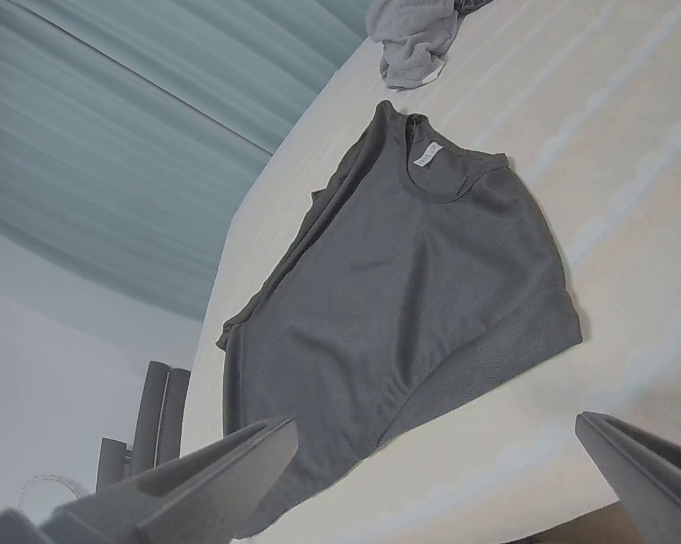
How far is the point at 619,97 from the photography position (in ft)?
0.455

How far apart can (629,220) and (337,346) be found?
26.9 centimetres

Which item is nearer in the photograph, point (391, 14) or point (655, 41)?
point (655, 41)

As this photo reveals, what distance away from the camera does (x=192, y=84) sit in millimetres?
1422

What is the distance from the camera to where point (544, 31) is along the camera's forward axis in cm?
22.8

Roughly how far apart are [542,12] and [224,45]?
1.554 m

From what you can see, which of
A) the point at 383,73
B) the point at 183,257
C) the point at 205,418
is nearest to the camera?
the point at 383,73

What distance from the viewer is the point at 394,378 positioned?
21.4cm

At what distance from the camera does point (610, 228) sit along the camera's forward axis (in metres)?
0.127

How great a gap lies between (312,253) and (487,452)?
36.2cm

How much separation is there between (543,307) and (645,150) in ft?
0.394

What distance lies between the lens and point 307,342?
36.6cm

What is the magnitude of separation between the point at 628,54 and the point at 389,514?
400 mm

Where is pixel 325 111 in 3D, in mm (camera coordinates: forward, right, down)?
(884, -63, -479)

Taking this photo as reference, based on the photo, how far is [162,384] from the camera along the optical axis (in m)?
2.170

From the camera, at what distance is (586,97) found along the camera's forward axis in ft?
0.535

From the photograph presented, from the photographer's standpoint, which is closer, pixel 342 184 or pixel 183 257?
pixel 342 184

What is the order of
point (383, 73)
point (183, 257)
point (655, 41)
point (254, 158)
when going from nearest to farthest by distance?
1. point (655, 41)
2. point (383, 73)
3. point (254, 158)
4. point (183, 257)

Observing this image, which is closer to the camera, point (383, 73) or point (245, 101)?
point (383, 73)

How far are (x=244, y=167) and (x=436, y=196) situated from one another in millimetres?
1718

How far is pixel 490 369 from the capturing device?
0.154m

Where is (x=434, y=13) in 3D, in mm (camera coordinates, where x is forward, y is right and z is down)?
(386, 123, -415)

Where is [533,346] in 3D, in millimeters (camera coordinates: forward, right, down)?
(136, 98, 40)
